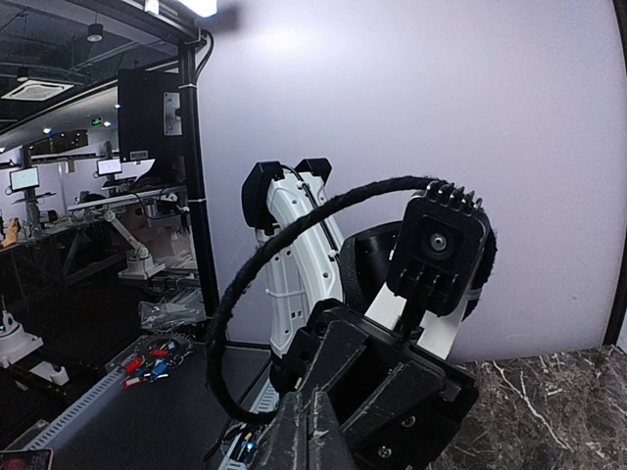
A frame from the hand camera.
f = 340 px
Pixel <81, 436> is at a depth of 44 cm.
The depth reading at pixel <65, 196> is 304 cm.
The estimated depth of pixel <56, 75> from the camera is 358 cm.
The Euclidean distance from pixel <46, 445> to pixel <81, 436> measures 8 cm.
